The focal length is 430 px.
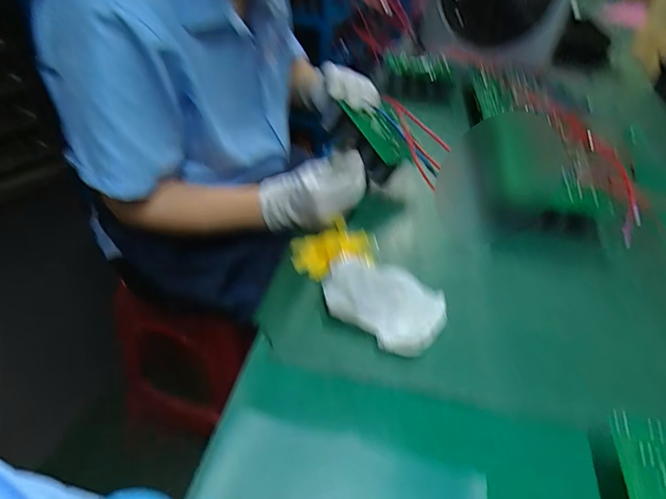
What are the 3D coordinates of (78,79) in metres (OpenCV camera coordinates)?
(-0.283, -0.189, 0.480)

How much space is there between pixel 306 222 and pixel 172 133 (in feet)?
0.65

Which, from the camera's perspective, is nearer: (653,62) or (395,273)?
(395,273)

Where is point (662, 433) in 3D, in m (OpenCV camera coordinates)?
(0.277, 0.155, 0.363)

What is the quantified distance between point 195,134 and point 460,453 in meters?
0.48

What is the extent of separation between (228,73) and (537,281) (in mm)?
513

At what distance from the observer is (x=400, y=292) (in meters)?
0.49

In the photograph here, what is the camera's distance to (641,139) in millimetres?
782

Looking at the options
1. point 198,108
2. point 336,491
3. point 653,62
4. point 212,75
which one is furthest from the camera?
point 653,62

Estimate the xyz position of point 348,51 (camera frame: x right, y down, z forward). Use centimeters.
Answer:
(4.4, -56.9, 124.1)

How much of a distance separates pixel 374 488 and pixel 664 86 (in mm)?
1296

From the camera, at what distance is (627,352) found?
0.47 meters

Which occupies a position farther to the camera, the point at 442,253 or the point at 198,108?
the point at 442,253

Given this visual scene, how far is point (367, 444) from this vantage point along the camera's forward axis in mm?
390

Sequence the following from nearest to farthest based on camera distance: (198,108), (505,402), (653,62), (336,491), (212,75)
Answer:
(336,491) → (505,402) → (198,108) → (212,75) → (653,62)

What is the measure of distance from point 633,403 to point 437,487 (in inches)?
8.75

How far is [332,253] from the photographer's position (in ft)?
1.80

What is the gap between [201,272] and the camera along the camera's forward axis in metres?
0.68

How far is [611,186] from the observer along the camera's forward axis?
69.8cm

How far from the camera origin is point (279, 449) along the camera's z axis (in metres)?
0.38

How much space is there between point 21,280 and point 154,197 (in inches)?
58.19

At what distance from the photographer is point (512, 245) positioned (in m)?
0.58

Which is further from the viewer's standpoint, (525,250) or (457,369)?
(525,250)
